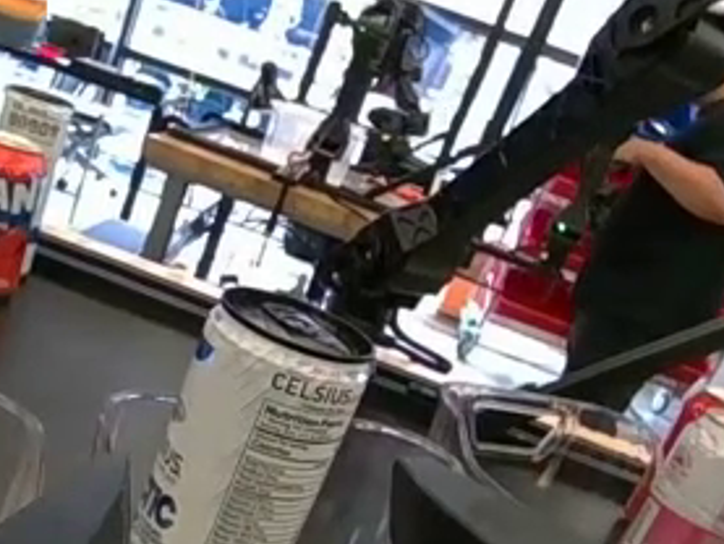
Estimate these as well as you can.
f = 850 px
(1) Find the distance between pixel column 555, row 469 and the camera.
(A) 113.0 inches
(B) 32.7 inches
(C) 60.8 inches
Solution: (B) 32.7 inches
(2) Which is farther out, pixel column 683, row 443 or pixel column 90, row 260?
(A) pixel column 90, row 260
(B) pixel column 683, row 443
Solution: (A) pixel column 90, row 260
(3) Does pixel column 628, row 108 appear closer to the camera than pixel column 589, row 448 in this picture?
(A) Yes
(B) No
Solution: (A) Yes
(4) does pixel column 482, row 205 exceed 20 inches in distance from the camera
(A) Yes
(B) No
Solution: (A) Yes
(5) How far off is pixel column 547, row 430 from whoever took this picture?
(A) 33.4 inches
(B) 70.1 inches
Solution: (A) 33.4 inches
